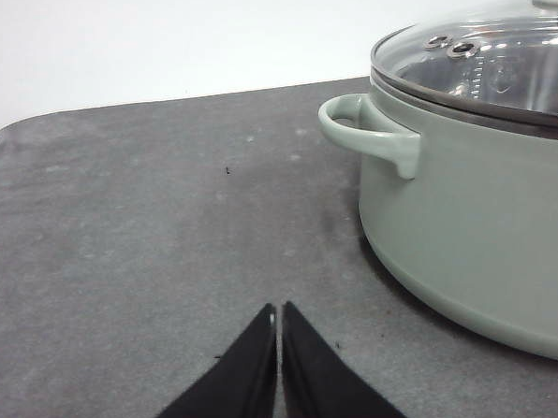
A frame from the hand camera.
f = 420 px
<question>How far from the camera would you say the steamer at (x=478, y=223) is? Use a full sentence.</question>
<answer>The steamer at (x=478, y=223) has a depth from the camera of 7.9 inches.</answer>
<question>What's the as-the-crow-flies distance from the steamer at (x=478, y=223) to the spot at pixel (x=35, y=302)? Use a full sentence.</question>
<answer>The spot at pixel (x=35, y=302) lies at a distance from the steamer at (x=478, y=223) of about 12.0 inches.</answer>
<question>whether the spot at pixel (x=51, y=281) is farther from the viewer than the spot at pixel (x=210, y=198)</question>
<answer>No</answer>
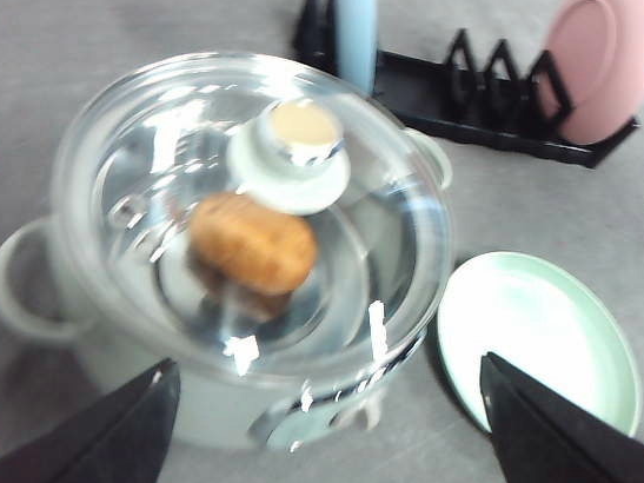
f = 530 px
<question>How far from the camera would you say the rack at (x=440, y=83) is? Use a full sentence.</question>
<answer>The rack at (x=440, y=83) has a depth from the camera of 26.8 inches.</answer>
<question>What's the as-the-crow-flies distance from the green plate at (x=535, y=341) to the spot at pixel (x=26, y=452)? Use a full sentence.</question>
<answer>The spot at pixel (x=26, y=452) lies at a distance from the green plate at (x=535, y=341) of about 19.7 inches.</answer>
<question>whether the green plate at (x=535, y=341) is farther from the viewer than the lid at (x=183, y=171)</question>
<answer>Yes</answer>
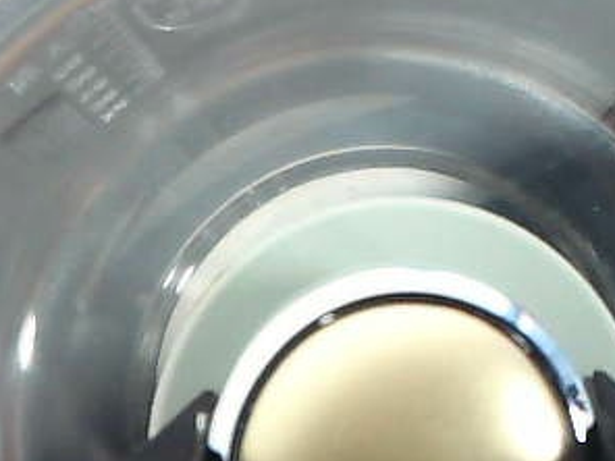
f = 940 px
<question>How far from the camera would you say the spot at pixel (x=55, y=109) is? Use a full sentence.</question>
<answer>The spot at pixel (x=55, y=109) has a depth from the camera of 8.1 inches.</answer>
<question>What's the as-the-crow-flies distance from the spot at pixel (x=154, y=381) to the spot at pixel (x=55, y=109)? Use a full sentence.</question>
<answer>The spot at pixel (x=55, y=109) lies at a distance from the spot at pixel (x=154, y=381) of about 3.1 inches.</answer>
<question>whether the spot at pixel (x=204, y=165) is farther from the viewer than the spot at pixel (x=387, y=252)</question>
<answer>Yes</answer>
